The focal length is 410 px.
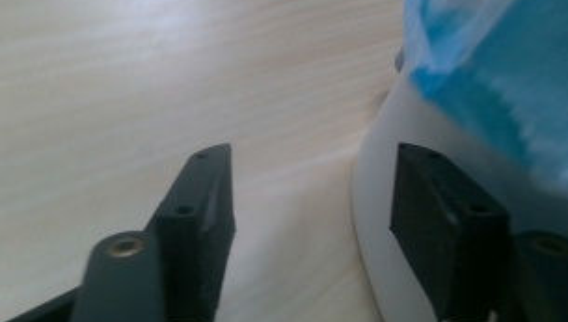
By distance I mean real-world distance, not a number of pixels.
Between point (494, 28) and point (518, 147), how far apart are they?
0.024 meters

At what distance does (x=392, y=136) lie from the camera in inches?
5.54

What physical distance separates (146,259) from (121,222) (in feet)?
0.288

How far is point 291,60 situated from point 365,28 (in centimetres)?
6.3

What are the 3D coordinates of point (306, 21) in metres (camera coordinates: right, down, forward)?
(0.013, -0.083, 0.237)

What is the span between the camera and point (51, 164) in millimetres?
151

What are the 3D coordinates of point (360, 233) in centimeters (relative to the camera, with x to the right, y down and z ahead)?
(3.0, 2.9, 16.1)

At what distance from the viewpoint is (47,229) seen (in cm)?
13.8

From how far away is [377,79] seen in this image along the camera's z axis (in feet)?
0.730

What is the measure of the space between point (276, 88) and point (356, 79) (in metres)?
0.047

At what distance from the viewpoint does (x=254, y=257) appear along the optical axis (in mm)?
150

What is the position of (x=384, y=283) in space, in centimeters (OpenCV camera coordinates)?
(3.4, 4.1, 13.8)

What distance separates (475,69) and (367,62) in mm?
151

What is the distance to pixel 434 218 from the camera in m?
0.081

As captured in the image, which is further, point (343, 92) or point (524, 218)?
point (343, 92)

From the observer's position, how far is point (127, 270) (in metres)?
0.063

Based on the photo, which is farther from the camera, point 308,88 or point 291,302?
point 308,88

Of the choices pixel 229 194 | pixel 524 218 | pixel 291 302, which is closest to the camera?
pixel 524 218

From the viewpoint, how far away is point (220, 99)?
0.188 m

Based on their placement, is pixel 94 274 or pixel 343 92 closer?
pixel 94 274

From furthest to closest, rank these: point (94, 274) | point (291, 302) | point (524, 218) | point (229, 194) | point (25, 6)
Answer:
point (25, 6) > point (291, 302) > point (229, 194) > point (524, 218) > point (94, 274)

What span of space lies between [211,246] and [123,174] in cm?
9.1

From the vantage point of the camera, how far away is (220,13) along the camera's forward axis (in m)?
0.223
